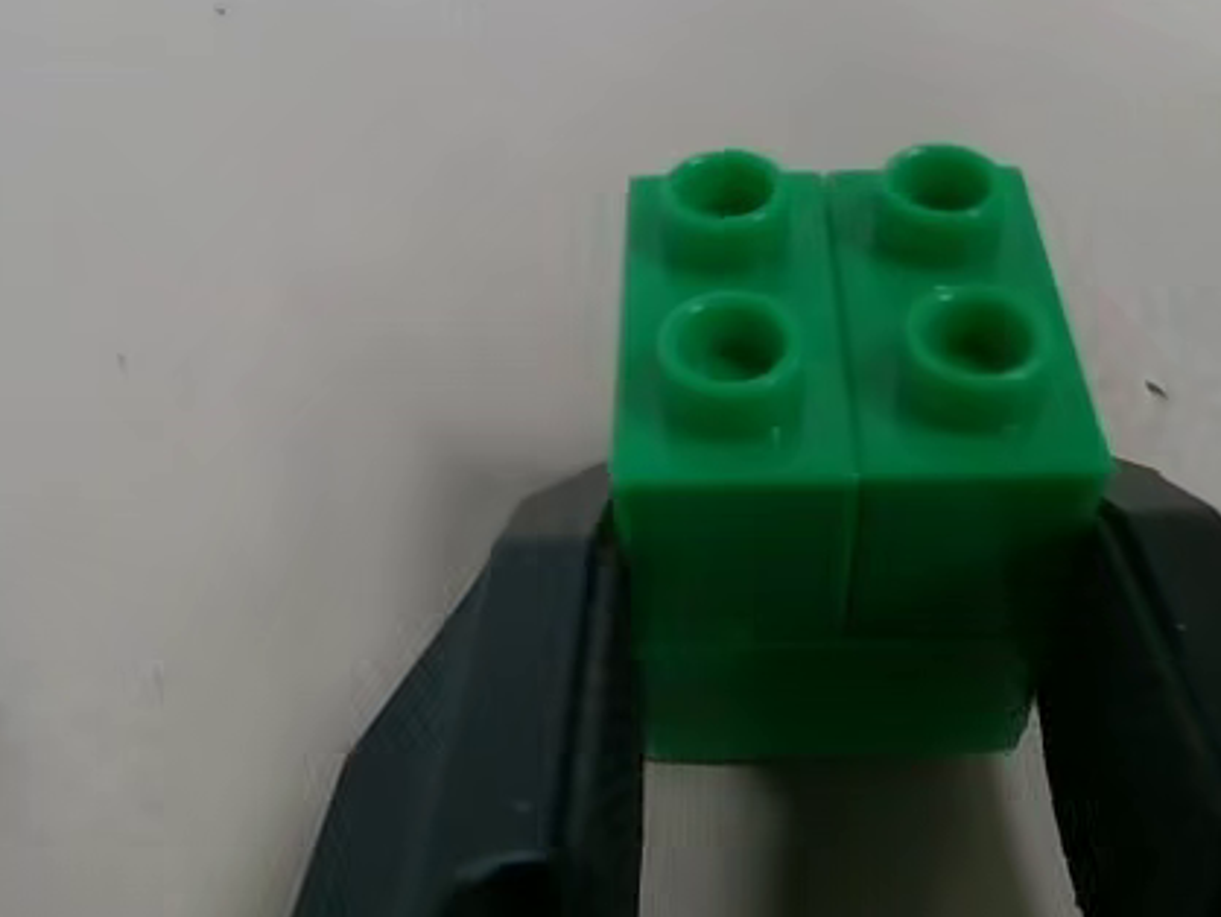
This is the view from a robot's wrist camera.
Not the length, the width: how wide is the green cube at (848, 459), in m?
0.032
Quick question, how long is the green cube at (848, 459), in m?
0.046
